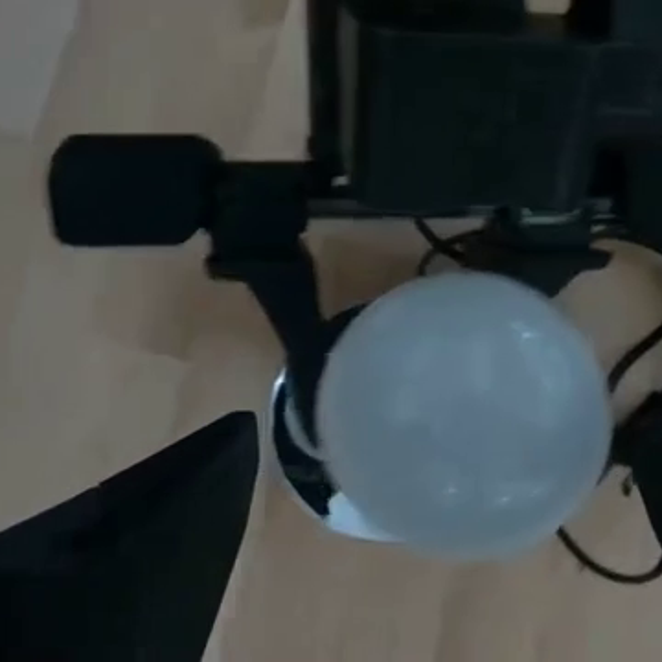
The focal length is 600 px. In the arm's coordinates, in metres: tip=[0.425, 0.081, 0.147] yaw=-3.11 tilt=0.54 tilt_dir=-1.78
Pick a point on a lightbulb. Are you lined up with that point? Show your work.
Lightbulb: pixel (466, 410)
Where the gripper would land: (363, 434)
Error right in the image ≈ 0.004 m
Error up in the image ≈ 0.005 m
Image right, in the arm's axes = (cos(yaw), sin(yaw)) = (cos(-3.11), sin(-3.11)) = (-1.000, -0.032)
Image up, in the arm's axes = (-sin(yaw), cos(yaw)) = (0.032, -1.000)
Move = error right × image right + error up × image up = 0.004 × (-1.000, -0.032) + 0.005 × (0.032, -1.000) = (-0.004, -0.005) m
Goal = tip + move = (0.425, 0.081) + (-0.004, -0.005) = (0.421, 0.076) m
Length of the move = √((-0.004)² + (-0.005)²) = 0.006 m
Lined up (within 0.02 m)? 0.006 < 0.02, so yes
